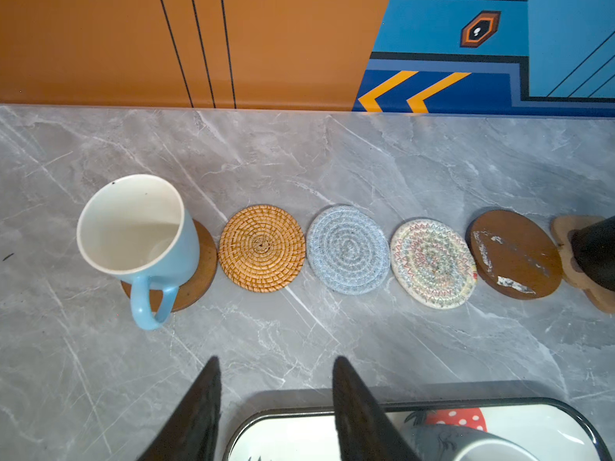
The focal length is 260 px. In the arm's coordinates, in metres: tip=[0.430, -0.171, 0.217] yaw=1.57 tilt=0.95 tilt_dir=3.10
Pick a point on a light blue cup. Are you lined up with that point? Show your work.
Light blue cup: pixel (117, 238)
Going straight down, the gripper lands at: (264, 372)
Error right in the image ~ -0.141 m
Error up in the image ~ 0.107 m
Image right, in the arm's axes = (cos(yaw), sin(yaw)) = (cos(1.57), sin(1.57)) = (0.001, 1.000)
Image up, in the arm's axes = (-sin(yaw), cos(yaw)) = (-1.000, 0.001)
Move = error right * image right + error up * image up = -0.141 * (0.001, 1.000) + 0.107 * (-1.000, 0.001) = (-0.107, -0.141) m
Goal = tip + move = (0.430, -0.171) + (-0.107, -0.141) = (0.323, -0.312) m
Distance to move = sqrt((-0.107)**2 + (-0.141)**2) = 0.177 m
Lined up (within 0.02 m)? 0.177 >= 0.02, so no
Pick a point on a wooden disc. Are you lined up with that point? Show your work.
Wooden disc: pixel (516, 254)
Going straight down, the gripper lands at: (264, 372)
Error right in the image ~ 0.310 m
Error up in the image ~ 0.116 m
Image right, in the arm's axes = (cos(yaw), sin(yaw)) = (cos(1.57), sin(1.57)) = (0.001, 1.000)
Image up, in the arm's axes = (-sin(yaw), cos(yaw)) = (-1.000, 0.001)
Move = error right * image right + error up * image up = 0.310 * (0.001, 1.000) + 0.116 * (-1.000, 0.001) = (-0.116, 0.310) m
Goal = tip + move = (0.430, -0.171) + (-0.116, 0.310) = (0.314, 0.139) m
Distance to move = sqrt((-0.116)**2 + 0.310**2) = 0.331 m
Lined up (within 0.02 m)? 0.331 >= 0.02, so no
